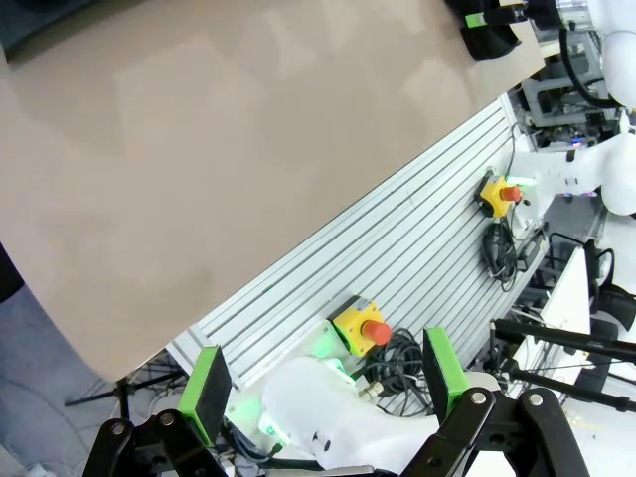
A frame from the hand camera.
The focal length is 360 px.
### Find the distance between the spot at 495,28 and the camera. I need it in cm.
52.8 cm

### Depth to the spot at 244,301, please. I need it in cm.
55.7 cm

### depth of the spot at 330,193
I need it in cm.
45.9 cm

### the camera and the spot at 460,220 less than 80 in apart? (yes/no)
yes

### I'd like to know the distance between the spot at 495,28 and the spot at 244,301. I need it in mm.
658 mm

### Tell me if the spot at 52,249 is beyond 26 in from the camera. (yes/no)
no

